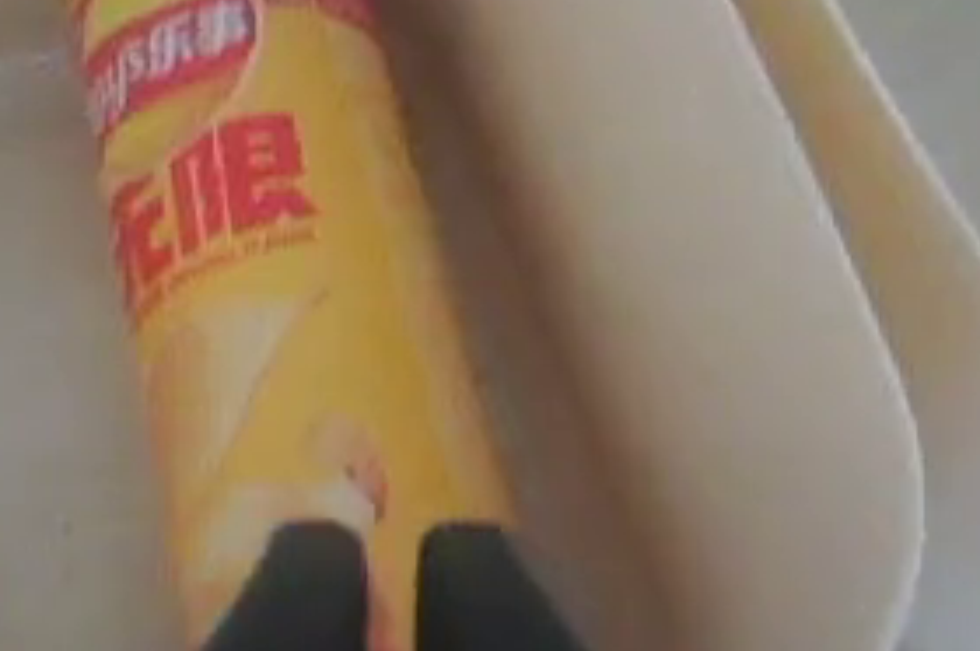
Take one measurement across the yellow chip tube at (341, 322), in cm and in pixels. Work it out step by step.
Real size ≈ 6.4 cm
Endpoints: (137, 363), (453, 301)
Apparent size = sqrt((453 - 137)^2 + (363 - 301)^2) = 322 px
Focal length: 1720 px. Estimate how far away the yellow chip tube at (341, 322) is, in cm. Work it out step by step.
Depth = focal length * real size / apparent size = 1720 * 6.4 / 322 = 34.2 cm
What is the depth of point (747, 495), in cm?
28.0
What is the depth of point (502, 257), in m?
0.399
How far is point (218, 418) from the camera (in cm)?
32.4
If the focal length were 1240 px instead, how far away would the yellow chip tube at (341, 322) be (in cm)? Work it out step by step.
Depth = focal length * real size / apparent size = 1240 * 6.4 / 322 = 24.6 cm
